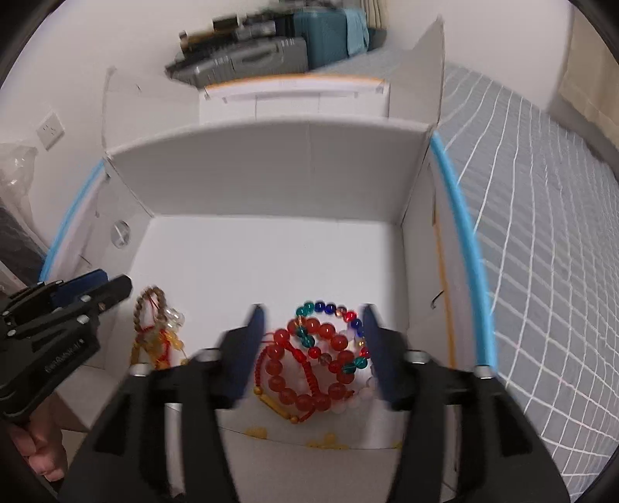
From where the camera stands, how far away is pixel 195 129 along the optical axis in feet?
0.544

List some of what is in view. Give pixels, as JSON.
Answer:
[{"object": "grey checked bed", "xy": [542, 232]}, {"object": "red bead bracelet", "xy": [294, 368]}, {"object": "multicoloured glass bead bracelet", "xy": [333, 321]}]

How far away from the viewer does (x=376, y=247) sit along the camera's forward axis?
0.773 ft

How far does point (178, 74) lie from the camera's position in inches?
17.98

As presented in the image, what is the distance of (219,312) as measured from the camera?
0.686ft

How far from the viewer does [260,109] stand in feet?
1.156

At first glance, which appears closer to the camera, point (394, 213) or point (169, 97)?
point (394, 213)

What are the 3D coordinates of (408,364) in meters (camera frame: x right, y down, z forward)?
(0.031, 0.038, 0.071)

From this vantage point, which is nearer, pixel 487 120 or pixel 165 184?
pixel 165 184

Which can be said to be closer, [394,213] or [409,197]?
[409,197]

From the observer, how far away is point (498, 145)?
41.1 cm

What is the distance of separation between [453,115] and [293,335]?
0.641m

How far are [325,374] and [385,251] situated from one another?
5.16 inches

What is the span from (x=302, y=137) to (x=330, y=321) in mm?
154

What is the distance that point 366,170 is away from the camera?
193 mm

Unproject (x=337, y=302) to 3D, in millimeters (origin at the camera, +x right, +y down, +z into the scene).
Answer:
(19, 45, 209)

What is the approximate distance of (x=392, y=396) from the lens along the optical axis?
0.064 m

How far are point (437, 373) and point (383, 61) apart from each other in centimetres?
103.3
